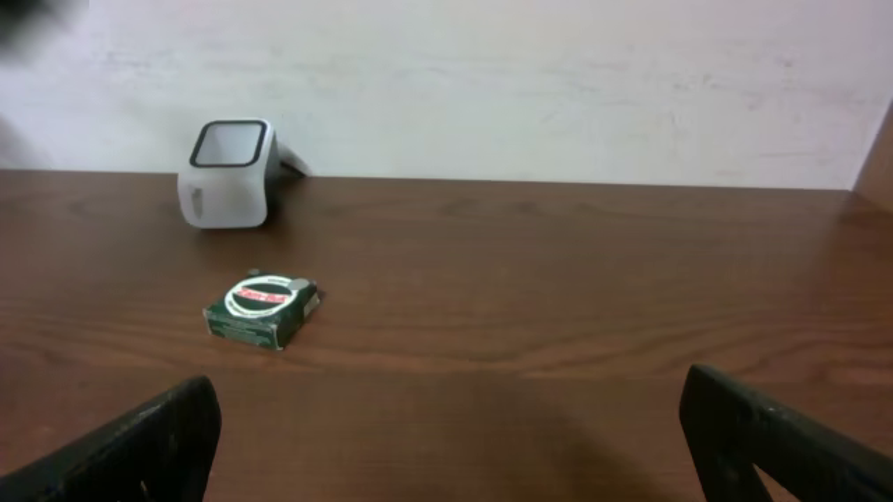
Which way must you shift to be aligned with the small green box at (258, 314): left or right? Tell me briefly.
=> left
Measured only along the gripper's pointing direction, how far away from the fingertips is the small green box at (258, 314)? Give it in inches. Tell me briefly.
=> I'd say 8.1 in.
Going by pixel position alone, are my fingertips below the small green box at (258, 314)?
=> Yes.
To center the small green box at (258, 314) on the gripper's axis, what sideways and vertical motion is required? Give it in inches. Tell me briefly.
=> Move 5.3 in left and 4.3 in down.
